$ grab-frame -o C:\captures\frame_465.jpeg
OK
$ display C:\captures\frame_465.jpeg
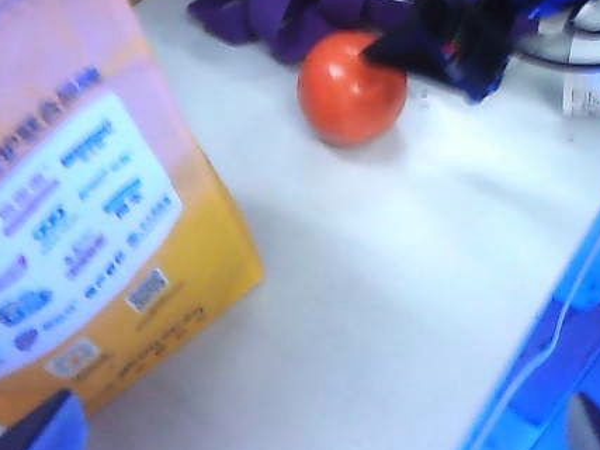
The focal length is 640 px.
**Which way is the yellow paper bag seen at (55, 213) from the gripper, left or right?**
left

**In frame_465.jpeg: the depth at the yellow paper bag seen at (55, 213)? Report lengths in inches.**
9.3

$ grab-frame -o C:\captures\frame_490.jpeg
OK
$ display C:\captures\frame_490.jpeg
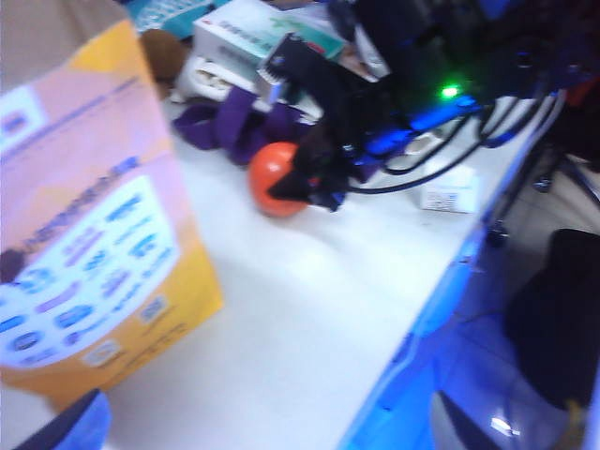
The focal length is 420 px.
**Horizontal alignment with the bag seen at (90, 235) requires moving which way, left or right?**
left

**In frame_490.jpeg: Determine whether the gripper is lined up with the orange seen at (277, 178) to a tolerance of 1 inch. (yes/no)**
No.

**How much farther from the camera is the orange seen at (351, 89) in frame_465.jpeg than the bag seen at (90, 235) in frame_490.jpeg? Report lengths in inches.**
7.8

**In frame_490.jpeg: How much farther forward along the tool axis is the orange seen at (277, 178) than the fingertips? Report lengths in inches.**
12.7

